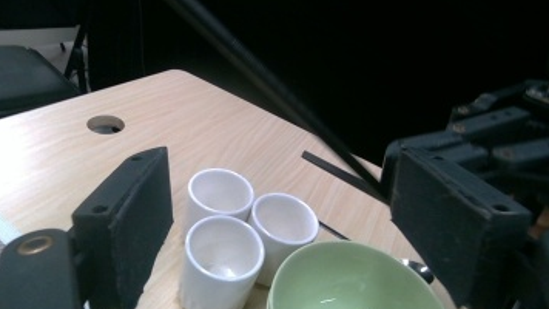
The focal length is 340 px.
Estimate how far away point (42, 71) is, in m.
0.993
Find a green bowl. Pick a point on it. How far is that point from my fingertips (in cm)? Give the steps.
Where the fingertips would meet: pixel (279, 168), depth ≈ 11.4 cm
Green bowl: pixel (347, 292), depth ≈ 28.1 cm
Ahead = object depth − fingertip depth = 28.1 − 11.4 = 16.7 cm
Right of the fingertips ≈ 7.2 cm
Down from the fingertips ≈ 11.6 cm
Distance = √(ahead² + right² + down²) = √(16.7² + 7.2² + 11.6²) = 21.6 cm
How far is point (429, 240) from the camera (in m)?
0.083
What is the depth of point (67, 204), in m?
0.343
